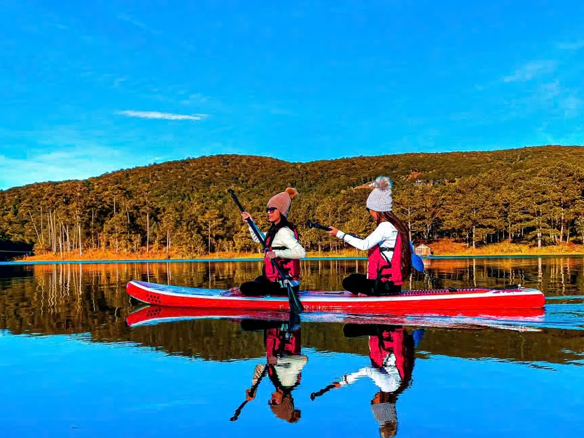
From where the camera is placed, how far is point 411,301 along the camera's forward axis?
1195 centimetres

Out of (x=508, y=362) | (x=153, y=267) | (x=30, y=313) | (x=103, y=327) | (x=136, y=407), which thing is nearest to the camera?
(x=136, y=407)

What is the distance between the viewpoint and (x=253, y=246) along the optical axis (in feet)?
255

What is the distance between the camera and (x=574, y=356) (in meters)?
7.79

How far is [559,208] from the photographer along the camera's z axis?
66474 millimetres

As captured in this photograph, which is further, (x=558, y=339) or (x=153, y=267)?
(x=153, y=267)

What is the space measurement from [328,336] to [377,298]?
8.74 ft

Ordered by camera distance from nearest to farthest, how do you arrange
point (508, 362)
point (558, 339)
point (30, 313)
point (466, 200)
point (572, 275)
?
point (508, 362), point (558, 339), point (30, 313), point (572, 275), point (466, 200)

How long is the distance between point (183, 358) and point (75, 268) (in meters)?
44.7

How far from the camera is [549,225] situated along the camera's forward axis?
2711 inches

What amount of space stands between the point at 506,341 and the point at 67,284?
76.6 feet

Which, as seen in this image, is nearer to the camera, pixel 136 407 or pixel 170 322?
pixel 136 407

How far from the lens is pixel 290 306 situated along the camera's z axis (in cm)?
1269

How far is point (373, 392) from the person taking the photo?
604 cm

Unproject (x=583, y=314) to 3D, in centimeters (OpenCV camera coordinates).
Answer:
(633, 208, 1151)

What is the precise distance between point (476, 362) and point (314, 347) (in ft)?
8.44

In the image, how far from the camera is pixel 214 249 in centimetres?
7966

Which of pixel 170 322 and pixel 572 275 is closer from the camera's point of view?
pixel 170 322

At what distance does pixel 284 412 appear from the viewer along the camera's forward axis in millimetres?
5576

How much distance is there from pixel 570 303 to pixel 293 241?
747 cm

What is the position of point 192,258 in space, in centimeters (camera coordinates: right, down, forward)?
(-1371, 544, 7413)

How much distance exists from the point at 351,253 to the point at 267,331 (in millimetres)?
63154

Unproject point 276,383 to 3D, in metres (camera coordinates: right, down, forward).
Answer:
(-0.19, 2.04, 6.65)
